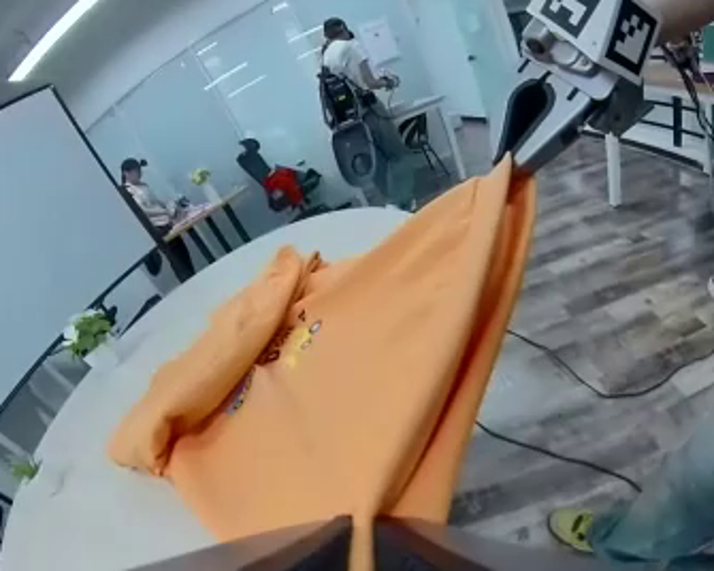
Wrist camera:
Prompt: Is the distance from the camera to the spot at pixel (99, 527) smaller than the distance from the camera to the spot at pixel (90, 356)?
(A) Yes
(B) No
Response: A

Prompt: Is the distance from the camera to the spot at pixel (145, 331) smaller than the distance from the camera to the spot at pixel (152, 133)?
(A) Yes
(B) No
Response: A

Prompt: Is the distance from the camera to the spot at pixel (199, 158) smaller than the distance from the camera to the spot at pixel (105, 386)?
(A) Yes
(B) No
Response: B

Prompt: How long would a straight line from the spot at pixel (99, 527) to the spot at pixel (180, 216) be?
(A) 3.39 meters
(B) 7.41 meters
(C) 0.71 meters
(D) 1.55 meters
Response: A

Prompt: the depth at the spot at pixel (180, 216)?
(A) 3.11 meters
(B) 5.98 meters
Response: A

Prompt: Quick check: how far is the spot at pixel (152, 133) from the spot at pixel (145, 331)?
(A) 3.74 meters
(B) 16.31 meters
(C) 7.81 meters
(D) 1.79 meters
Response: A

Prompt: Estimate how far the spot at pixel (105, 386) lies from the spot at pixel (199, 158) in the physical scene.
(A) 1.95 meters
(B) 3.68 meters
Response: B

